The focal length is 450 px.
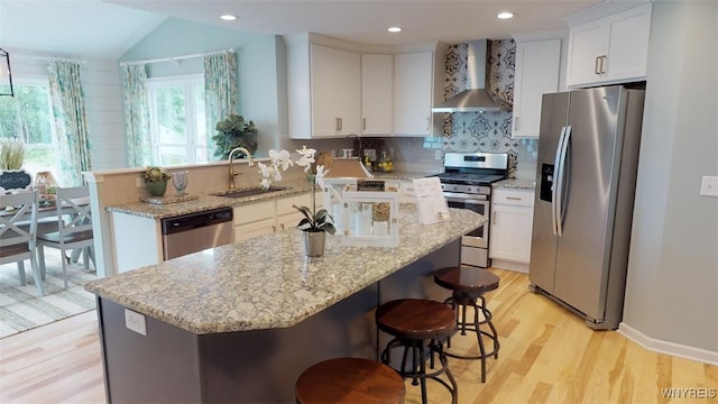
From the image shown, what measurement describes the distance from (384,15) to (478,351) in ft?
8.96

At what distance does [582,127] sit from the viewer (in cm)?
336

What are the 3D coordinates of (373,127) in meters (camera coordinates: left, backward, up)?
(-0.17, -5.43, 0.90)

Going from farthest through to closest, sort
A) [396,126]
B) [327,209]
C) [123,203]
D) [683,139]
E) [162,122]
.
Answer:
[162,122]
[396,126]
[123,203]
[683,139]
[327,209]

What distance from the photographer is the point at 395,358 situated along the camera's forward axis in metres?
2.64

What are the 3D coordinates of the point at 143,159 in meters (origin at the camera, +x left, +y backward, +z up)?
(3.17, -6.60, 0.62)

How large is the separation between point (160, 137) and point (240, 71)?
7.38ft

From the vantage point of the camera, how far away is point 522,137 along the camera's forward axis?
4672mm

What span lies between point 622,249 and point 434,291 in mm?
1480

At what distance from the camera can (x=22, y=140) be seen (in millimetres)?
5875

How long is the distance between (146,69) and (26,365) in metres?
4.56

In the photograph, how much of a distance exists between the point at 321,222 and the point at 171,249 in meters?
1.66

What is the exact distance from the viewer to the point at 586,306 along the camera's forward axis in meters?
3.43

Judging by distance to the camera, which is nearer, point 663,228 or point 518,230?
point 663,228

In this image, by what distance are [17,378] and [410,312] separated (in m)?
2.45

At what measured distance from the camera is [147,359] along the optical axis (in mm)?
1704

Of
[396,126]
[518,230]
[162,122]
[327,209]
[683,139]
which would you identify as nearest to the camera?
[327,209]

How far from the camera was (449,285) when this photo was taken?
8.54 ft

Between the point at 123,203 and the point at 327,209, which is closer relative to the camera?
the point at 327,209

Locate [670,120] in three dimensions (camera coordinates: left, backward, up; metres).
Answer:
(-2.00, -2.89, 0.52)

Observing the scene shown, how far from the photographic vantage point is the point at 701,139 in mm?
2816

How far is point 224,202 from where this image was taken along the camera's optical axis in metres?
3.66
